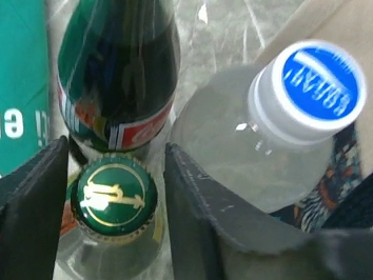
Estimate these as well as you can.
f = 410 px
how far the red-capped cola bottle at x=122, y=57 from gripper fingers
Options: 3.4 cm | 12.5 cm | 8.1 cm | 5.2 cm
3.4 cm
